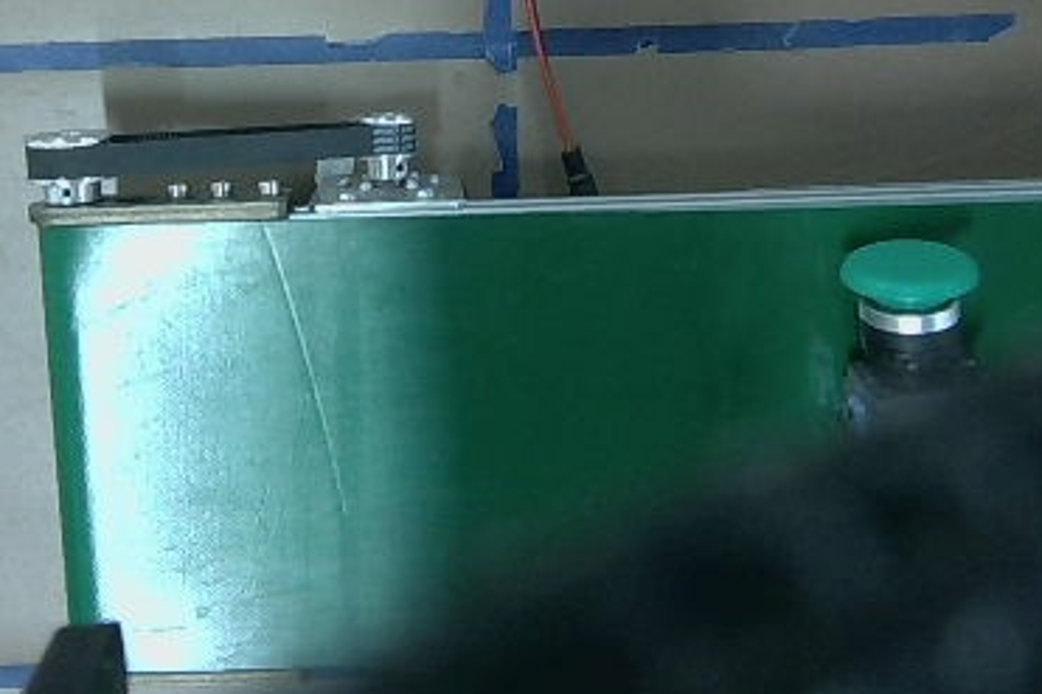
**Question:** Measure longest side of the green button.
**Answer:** about 4.0cm

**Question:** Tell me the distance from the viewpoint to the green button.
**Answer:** about 39.2cm

